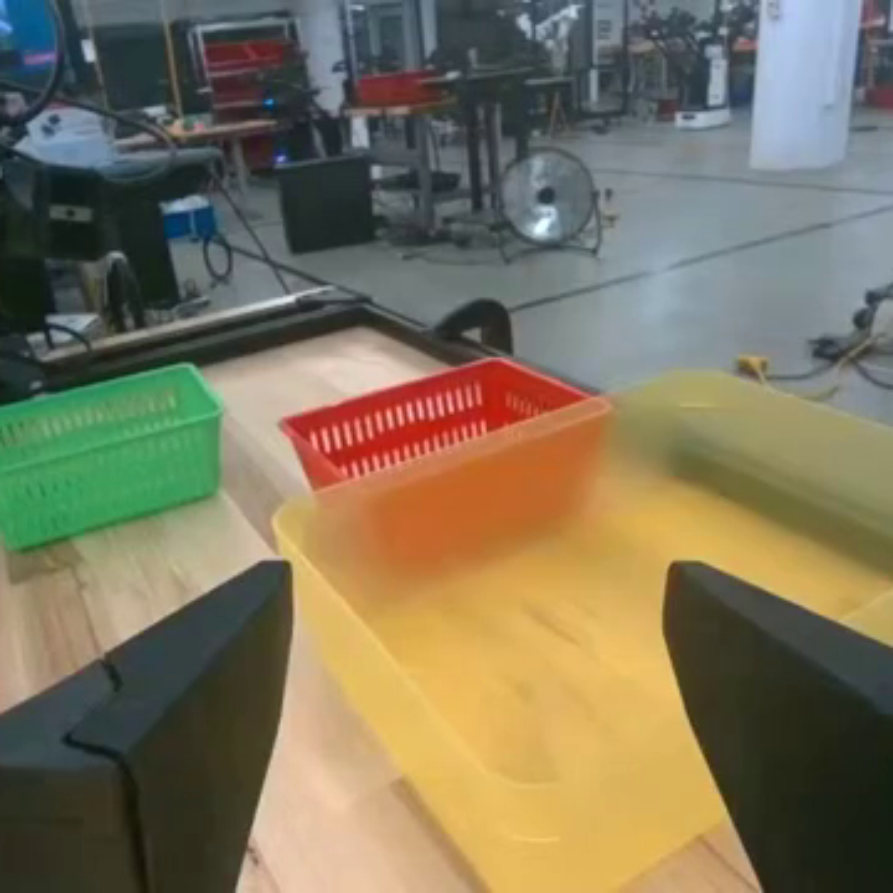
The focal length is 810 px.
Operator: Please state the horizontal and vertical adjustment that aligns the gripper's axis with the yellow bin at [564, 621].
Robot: It's 0.060 m to the right and 0.142 m down.
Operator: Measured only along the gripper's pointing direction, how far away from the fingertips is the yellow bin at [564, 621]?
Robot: 0.216 m ahead.
